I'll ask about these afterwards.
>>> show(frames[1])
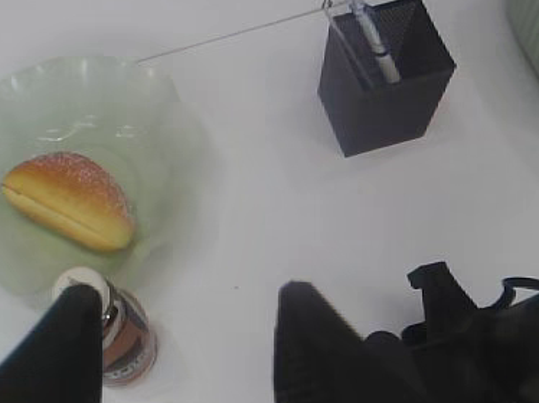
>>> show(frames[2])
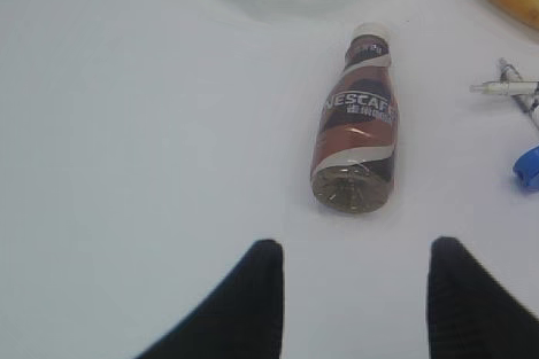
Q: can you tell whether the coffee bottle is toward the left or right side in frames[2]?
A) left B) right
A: B
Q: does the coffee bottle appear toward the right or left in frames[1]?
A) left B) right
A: A
